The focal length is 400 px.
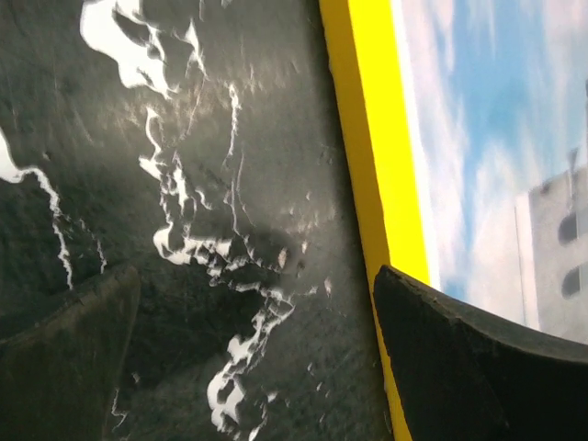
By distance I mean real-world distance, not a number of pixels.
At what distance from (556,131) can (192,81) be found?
20.4 cm

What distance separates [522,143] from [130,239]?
205mm

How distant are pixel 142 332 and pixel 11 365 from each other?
84 mm

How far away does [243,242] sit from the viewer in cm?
16.5

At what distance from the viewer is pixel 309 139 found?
0.566 feet

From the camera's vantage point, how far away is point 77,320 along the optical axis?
0.096 meters

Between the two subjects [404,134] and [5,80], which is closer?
[5,80]

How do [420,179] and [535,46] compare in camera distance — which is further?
[535,46]

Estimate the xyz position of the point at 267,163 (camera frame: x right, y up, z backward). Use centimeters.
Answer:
(-1.1, 2.3, -16.6)

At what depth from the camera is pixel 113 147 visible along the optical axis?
138 mm

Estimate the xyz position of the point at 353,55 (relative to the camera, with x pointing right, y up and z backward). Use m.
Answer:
(0.023, 0.065, -0.159)

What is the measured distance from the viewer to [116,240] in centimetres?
14.3

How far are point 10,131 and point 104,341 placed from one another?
0.250 feet

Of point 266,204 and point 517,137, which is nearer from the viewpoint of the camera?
point 266,204

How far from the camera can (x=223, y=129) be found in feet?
0.510

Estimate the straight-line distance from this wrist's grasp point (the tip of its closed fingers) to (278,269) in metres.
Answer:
0.027

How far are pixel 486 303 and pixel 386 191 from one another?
0.100 meters

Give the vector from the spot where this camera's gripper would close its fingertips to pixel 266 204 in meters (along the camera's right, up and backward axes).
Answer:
(0.003, 0.026, -0.019)

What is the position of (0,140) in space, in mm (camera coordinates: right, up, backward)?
(-97, 27, -123)

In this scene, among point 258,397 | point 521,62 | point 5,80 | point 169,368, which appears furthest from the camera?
point 521,62

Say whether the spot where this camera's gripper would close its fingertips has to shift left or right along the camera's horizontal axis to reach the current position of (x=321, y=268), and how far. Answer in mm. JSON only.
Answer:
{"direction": "right", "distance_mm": 27}

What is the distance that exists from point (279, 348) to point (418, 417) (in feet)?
0.260

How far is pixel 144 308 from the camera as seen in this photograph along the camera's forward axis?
0.493 ft

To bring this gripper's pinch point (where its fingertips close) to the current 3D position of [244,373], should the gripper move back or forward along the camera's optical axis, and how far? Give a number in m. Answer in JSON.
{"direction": "forward", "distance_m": 0.025}

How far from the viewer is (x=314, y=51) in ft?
0.553

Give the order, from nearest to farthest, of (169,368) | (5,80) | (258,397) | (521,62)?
(5,80) < (169,368) < (258,397) < (521,62)

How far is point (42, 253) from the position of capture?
132 millimetres
